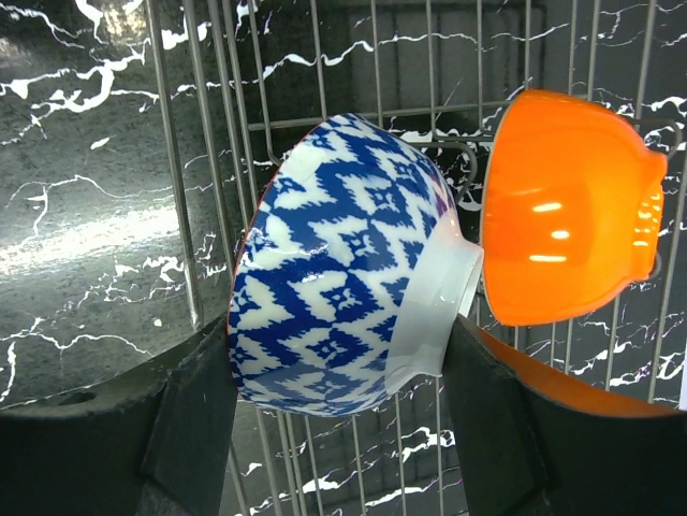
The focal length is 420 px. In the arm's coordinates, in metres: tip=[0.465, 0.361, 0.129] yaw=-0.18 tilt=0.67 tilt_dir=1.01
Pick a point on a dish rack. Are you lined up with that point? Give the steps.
Dish rack: pixel (265, 123)
Spot straight below the gripper: (342, 317)
Offset right in the image ≈ -0.011 m
Offset up in the image ≈ 0.072 m
Image right, in the arm's axes = (cos(yaw), sin(yaw)) = (cos(-0.18), sin(-0.18)) = (0.984, -0.179)
Image up, in the arm's axes = (-sin(yaw), cos(yaw)) = (0.179, 0.984)
Move = offset right × image right + offset up × image up = -0.011 × (0.984, -0.179) + 0.072 × (0.179, 0.984) = (0.002, 0.073) m
New position = tip + move = (0.465, 0.361) + (0.002, 0.073) = (0.467, 0.434) m
Length of the move = √(0.002² + 0.073²) = 0.073 m
Lined up (within 0.02 m)? 0.073 ≥ 0.02, so no
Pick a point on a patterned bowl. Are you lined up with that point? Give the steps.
Patterned bowl: pixel (356, 274)
Spot straight below the gripper: (342, 317)
Offset right in the image ≈ -0.006 m, ignoring height (the point only appears right of the landing spot because of the viewpoint)
Offset up in the image ≈ 0.025 m
Image right, in the arm's axes = (cos(yaw), sin(yaw)) = (cos(-0.18), sin(-0.18)) = (0.984, -0.179)
Image up, in the arm's axes = (-sin(yaw), cos(yaw)) = (0.179, 0.984)
Move = offset right × image right + offset up × image up = -0.006 × (0.984, -0.179) + 0.025 × (0.179, 0.984) = (-0.001, 0.026) m
New position = tip + move = (0.465, 0.361) + (-0.001, 0.026) = (0.464, 0.387) m
Length of the move = √((-0.001)² + 0.026²) = 0.026 m
Lined up (within 0.02 m)? 0.026 ≥ 0.02, so no
